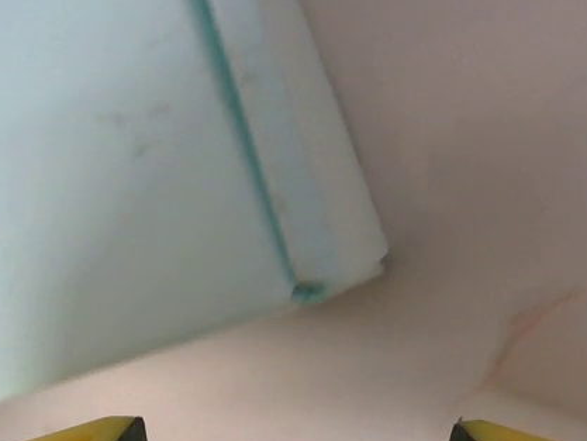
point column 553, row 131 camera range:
9.7 cm
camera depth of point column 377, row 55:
10.6 cm
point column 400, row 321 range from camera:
10.8 cm
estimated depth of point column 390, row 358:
11.0 cm
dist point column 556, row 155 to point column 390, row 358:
4.9 cm
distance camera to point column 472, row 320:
10.4 cm
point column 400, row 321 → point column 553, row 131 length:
4.4 cm
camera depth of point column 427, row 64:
10.3 cm
